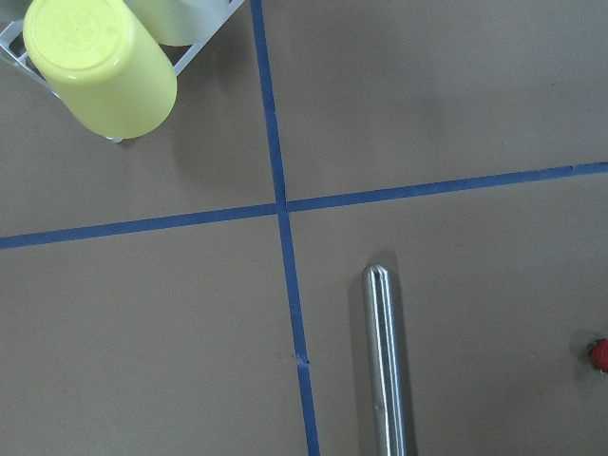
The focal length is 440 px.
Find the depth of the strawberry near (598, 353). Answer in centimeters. About 38.0 cm
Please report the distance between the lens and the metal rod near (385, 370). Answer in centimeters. About 37.4 cm
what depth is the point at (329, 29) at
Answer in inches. About 15.5 in
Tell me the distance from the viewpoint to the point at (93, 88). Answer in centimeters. About 23.9 cm
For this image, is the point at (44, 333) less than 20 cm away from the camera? No
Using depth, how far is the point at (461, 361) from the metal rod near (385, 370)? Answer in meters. About 0.072 m
